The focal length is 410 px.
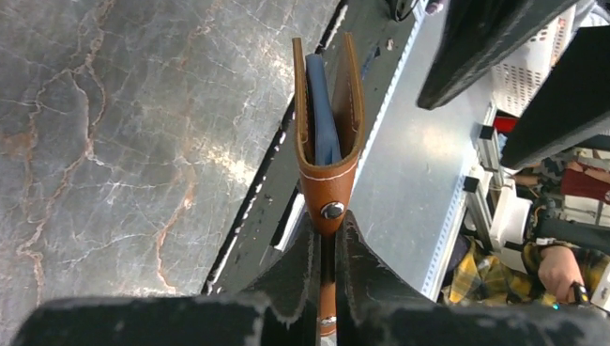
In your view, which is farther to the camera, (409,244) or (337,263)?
(409,244)

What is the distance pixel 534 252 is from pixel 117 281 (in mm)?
967

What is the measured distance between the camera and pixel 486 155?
2.633ft

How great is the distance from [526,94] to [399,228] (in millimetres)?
404

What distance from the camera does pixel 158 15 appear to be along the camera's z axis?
20.7 centimetres

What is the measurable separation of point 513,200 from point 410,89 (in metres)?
0.63

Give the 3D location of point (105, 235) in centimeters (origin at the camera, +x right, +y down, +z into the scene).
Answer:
(-9.9, 3.1, 21.1)

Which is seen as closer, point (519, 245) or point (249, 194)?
point (249, 194)

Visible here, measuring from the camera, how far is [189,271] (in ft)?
0.85

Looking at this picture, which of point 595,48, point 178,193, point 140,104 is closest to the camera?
point 595,48

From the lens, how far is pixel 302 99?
125 millimetres

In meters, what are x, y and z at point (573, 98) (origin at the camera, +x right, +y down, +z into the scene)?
(0.118, -0.033, 0.168)

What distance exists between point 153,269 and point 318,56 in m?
0.16

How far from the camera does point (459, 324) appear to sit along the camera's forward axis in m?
0.03

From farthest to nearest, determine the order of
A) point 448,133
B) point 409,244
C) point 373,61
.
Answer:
point 448,133, point 409,244, point 373,61

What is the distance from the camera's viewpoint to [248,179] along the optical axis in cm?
28.5

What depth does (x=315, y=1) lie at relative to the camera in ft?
0.99

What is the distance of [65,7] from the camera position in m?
0.17

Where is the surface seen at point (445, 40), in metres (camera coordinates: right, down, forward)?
(0.058, -0.055, 0.163)

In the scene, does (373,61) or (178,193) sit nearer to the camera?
(178,193)

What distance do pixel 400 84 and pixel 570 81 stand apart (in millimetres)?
274

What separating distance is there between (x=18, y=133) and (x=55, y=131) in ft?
0.05

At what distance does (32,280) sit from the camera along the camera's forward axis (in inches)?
7.41
